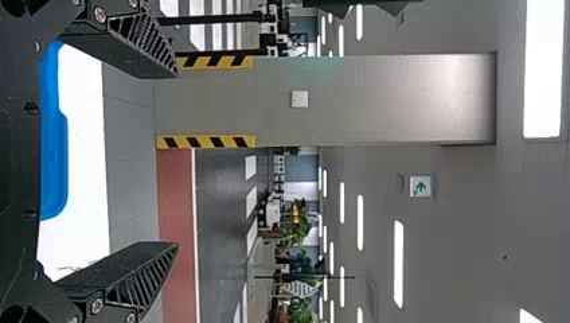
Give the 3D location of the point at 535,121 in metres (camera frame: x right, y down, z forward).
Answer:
(1.580, -0.242, 1.822)

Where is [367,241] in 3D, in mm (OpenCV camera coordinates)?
(1491, 1486, 5287)

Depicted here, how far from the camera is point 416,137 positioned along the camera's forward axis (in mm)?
2183

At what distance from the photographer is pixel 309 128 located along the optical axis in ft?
7.249

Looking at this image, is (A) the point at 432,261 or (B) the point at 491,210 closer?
(B) the point at 491,210

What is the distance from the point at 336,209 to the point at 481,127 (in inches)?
187.31

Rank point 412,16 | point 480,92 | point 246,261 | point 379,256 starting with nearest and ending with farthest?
point 480,92 < point 412,16 < point 379,256 < point 246,261

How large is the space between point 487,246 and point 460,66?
1.423 metres

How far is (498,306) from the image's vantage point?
217.7cm

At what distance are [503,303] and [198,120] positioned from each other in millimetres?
2652

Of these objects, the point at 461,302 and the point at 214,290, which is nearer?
the point at 461,302

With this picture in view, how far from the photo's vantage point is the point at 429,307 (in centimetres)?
320.0

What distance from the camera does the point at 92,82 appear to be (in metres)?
0.483

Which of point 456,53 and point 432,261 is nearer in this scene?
point 456,53

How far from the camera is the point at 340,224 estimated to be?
6505 mm

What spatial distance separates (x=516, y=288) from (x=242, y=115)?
2.303 meters

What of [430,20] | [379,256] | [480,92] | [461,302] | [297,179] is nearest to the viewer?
[480,92]

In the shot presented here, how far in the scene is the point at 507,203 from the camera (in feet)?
6.775

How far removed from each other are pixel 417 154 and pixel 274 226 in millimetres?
4578

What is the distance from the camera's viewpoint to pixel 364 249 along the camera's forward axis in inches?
214.80

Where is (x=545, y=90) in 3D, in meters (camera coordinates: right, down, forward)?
(1.578, -0.421, 1.755)

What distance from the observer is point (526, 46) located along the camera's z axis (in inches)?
74.48

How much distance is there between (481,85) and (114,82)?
2.538 meters
